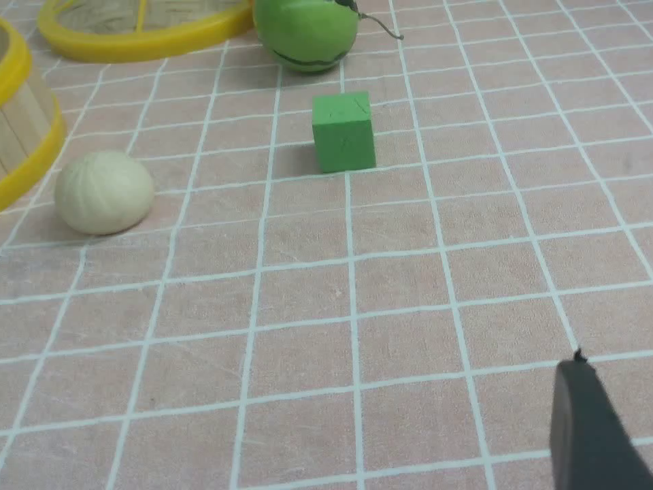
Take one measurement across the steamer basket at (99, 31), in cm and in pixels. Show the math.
Actual size ≈ 17.5 cm
Edge pixels: (40, 31), (244, 31)
Size in the image = 244 - 40 = 204 px
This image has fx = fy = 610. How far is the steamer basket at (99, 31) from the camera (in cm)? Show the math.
Distance from the camera = focal length × actual size / size in the image = 610 × 17.5 / 204 = 52.3 cm
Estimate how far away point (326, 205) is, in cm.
36.1
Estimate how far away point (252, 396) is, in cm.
26.9
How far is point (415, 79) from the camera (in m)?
0.463
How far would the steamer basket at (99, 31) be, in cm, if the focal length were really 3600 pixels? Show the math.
Distance from the camera = focal length × actual size / size in the image = 3600 × 17.5 / 204 = 308.8 cm
